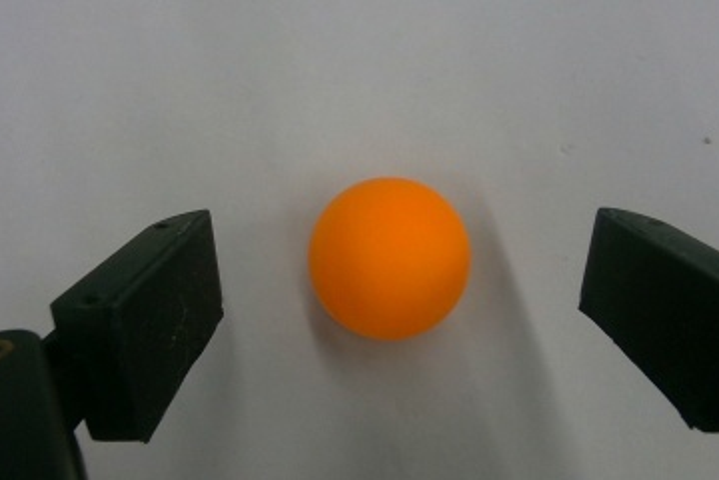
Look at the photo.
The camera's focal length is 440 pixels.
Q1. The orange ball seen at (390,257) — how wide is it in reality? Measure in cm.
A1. I'd put it at 3.7 centimeters.

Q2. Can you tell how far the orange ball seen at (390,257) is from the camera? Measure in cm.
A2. Depth: 9.3 centimeters.

